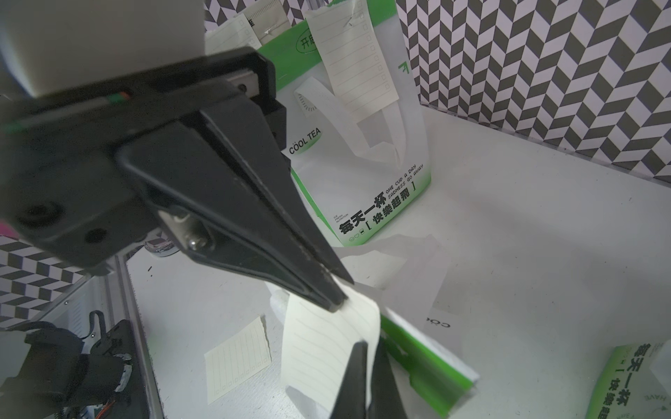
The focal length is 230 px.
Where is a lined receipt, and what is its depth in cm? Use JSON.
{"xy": [341, 27], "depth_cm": 23.7}
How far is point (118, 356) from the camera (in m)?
0.392
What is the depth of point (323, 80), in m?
0.245
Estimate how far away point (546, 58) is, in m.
0.330
